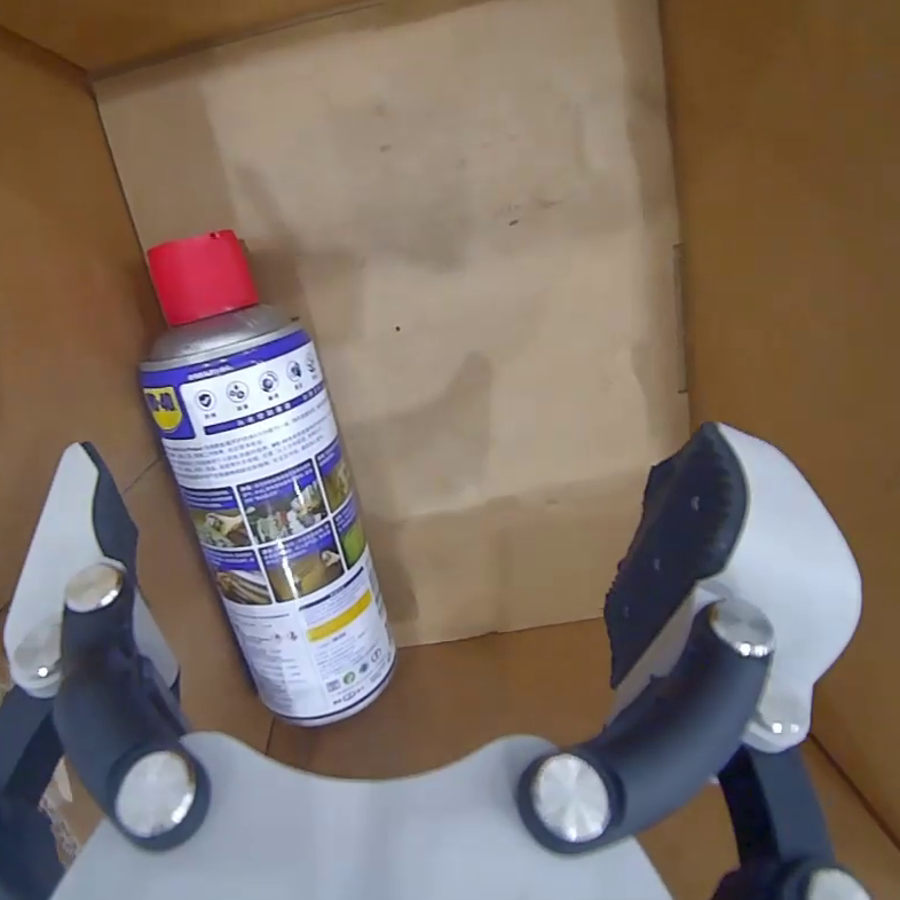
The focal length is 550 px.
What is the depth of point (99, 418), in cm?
17.0
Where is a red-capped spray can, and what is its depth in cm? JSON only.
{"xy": [268, 499], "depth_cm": 19.1}
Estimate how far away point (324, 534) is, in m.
0.203
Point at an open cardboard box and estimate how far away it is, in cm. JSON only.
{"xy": [875, 178], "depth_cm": 12.4}
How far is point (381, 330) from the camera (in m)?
0.237
